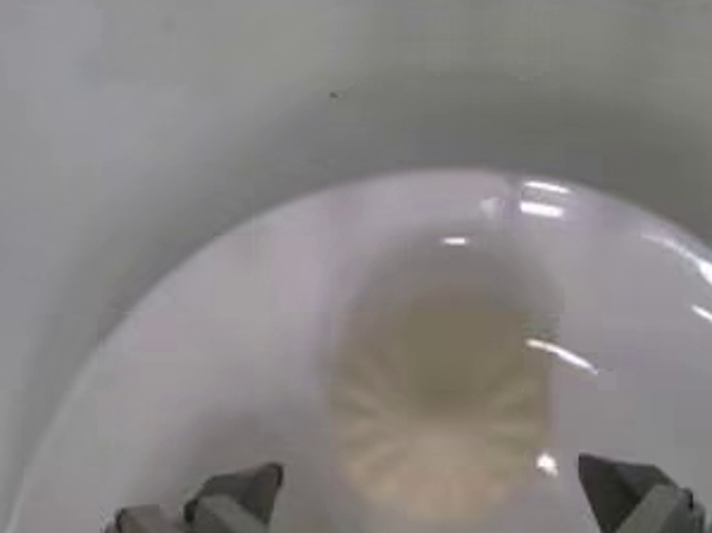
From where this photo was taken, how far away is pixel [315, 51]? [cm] 31.2
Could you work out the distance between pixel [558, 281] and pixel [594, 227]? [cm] 2.4
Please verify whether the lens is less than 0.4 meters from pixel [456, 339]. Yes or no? yes
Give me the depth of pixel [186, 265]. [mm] 273
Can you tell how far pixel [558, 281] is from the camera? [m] 0.289
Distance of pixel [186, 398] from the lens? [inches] 11.0
